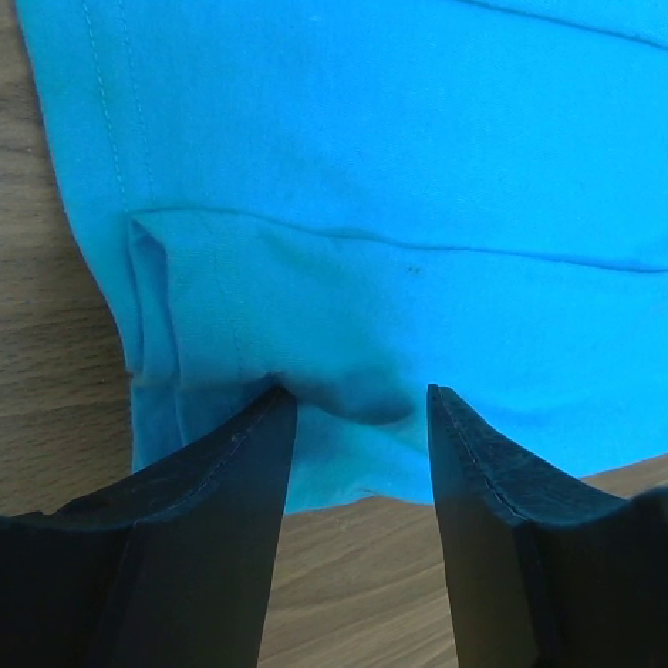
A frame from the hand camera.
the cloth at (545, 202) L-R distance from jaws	5.7 cm right
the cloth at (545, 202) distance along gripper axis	5.8 cm
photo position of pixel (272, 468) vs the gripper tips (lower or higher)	lower
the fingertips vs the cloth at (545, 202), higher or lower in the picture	lower
